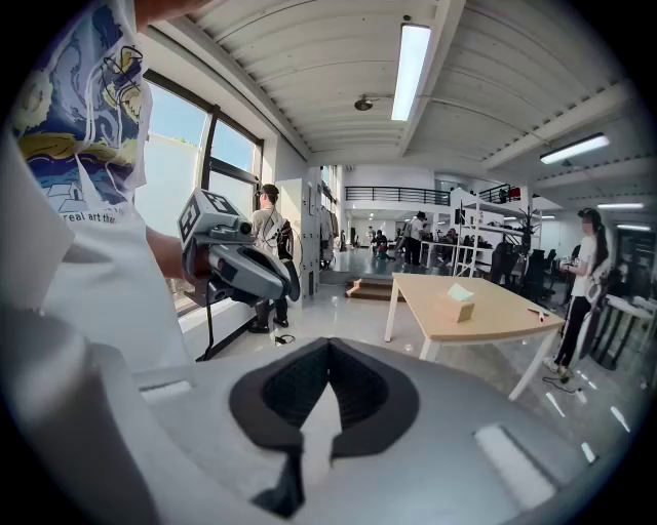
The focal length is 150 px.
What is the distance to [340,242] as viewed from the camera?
17.124 feet

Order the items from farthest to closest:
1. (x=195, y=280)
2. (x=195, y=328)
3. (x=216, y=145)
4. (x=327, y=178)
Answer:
(x=327, y=178) > (x=216, y=145) > (x=195, y=328) > (x=195, y=280)

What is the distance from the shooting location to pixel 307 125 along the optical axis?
198.5 centimetres

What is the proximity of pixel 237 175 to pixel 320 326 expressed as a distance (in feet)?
7.02

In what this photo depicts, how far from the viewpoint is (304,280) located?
2.18 meters

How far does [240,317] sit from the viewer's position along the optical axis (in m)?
1.53

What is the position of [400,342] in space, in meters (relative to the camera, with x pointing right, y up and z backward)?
(0.797, -0.922, -1.541)

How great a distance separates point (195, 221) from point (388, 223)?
214.99 inches

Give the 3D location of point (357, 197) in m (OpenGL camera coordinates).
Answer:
(0.951, 2.234, -5.083)

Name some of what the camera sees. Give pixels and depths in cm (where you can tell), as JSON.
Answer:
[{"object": "box", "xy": [457, 307], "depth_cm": 54.3}, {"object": "table", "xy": [504, 319]}]

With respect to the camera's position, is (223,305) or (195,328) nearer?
(195,328)

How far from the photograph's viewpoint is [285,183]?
1.93m

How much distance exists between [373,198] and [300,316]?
4572 mm

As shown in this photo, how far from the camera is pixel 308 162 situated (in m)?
2.95

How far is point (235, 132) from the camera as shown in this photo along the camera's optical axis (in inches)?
58.25

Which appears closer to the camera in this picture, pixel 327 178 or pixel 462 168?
pixel 462 168

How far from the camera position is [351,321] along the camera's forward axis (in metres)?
1.96

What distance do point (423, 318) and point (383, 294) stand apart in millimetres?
2101
